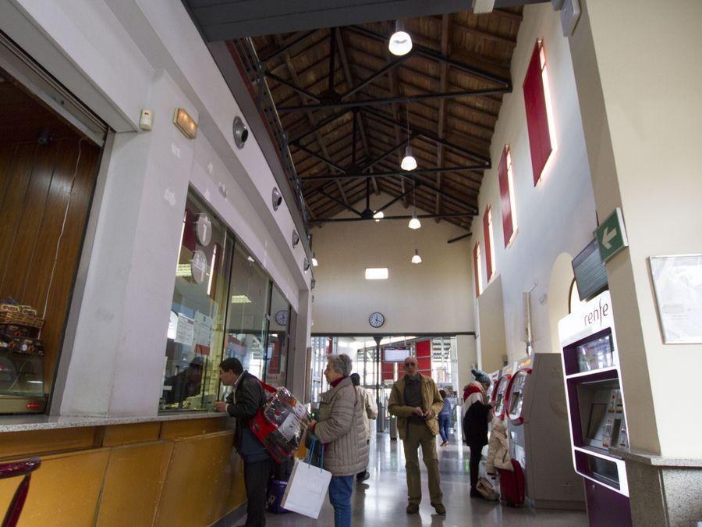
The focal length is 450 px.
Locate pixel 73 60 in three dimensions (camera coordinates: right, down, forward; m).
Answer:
(-1.46, -1.07, 2.40)

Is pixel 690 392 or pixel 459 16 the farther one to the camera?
pixel 459 16

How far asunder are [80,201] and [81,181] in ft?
0.56

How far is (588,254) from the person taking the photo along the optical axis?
3.68 metres

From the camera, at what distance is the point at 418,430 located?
4.61 meters

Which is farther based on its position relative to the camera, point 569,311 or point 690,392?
point 569,311

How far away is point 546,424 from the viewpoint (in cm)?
482

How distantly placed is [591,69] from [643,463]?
7.37 feet

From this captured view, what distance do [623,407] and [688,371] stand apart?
1.53 ft

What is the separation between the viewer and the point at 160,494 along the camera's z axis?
270 cm

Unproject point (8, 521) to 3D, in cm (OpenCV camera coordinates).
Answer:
(-91, 68, 121)

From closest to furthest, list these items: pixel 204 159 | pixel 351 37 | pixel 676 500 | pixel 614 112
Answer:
pixel 676 500 → pixel 614 112 → pixel 204 159 → pixel 351 37

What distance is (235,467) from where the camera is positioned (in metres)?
3.94

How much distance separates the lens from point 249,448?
3467mm

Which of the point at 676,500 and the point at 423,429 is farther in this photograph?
the point at 423,429

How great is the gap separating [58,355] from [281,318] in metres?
4.88

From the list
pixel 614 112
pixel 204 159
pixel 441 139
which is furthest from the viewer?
pixel 441 139

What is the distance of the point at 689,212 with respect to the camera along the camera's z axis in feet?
7.87

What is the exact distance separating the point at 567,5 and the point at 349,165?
11.5m

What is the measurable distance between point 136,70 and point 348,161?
12.3 metres

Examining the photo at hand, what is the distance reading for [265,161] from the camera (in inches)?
217

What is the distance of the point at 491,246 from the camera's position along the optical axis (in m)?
11.8

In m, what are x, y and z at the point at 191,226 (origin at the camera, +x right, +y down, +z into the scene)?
(-1.34, -0.32, 3.83)
